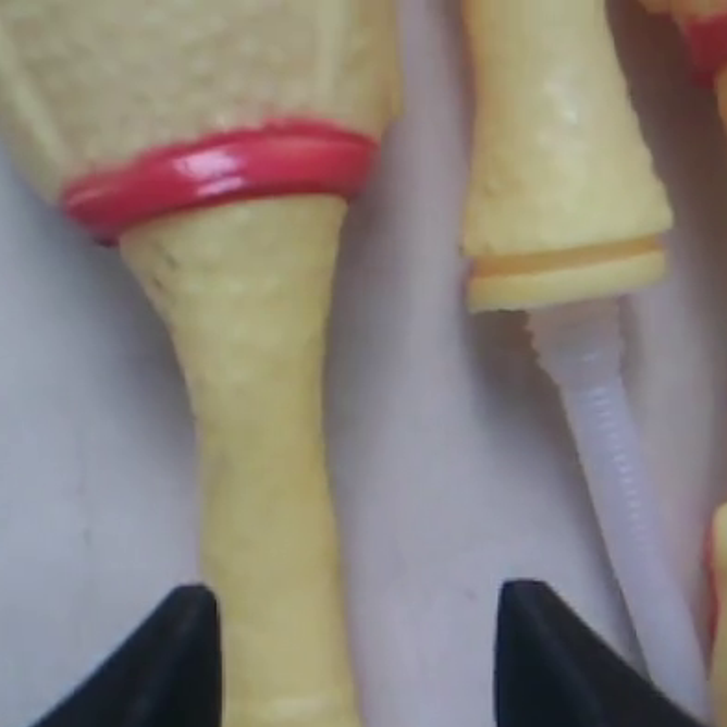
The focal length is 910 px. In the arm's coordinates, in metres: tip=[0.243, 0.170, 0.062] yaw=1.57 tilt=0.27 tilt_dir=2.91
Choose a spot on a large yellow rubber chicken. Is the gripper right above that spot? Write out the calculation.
Large yellow rubber chicken: pixel (208, 130)
Where the gripper would land: (339, 575)
Gap right in the image ≈ -0.021 m
Gap up in the image ≈ 0.071 m
Image right, in the arm's axes = (cos(yaw), sin(yaw)) = (cos(1.57), sin(1.57)) = (0.001, 1.000)
Image up, in the arm's axes = (-sin(yaw), cos(yaw)) = (-1.000, 0.001)
Move = gap right * image right + gap up * image up = -0.021 * (0.001, 1.000) + 0.071 * (-1.000, 0.001) = (-0.071, -0.021) m
New position = tip + move = (0.243, 0.170) + (-0.071, -0.021) = (0.172, 0.149) m
Distance to move = sqrt((-0.071)^2 + (-0.021)^2) = 0.074 m
Lined up (within 0.02 m)? 0.074 >= 0.02, so no
